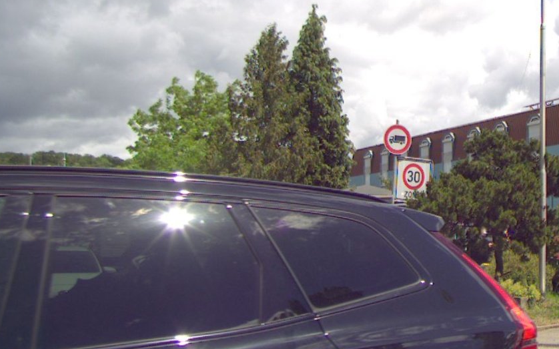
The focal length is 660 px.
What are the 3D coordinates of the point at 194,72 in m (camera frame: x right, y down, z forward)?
(-5.29, -6.33, 44.69)

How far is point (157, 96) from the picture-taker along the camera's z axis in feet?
139

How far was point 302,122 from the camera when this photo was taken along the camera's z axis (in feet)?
102

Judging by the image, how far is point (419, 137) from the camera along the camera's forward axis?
2445 inches

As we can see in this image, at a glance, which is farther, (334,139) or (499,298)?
(334,139)

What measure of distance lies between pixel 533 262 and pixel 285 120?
2853 centimetres

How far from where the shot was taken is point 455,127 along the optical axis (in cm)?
5735

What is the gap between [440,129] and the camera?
59810mm

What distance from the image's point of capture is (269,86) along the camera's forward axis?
30.9 meters

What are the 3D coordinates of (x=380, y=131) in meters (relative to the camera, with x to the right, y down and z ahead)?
(2.11, -0.86, 13.52)

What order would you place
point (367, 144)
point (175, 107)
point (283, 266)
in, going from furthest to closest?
1. point (367, 144)
2. point (175, 107)
3. point (283, 266)

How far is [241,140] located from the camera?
103ft

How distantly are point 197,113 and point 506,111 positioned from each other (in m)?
24.9

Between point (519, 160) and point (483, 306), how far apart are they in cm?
1151

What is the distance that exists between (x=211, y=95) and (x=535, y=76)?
33202 mm

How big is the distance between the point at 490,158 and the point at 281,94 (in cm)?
1824

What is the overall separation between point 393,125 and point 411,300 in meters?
11.3

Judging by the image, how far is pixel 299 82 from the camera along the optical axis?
102 feet

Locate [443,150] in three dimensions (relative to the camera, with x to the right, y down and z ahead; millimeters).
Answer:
(14943, -2147, 58326)

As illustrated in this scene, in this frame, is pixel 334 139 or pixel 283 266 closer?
pixel 283 266

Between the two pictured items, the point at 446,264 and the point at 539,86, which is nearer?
the point at 446,264

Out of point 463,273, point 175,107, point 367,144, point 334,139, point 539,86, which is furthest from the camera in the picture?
point 367,144

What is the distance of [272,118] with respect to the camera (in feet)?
96.3
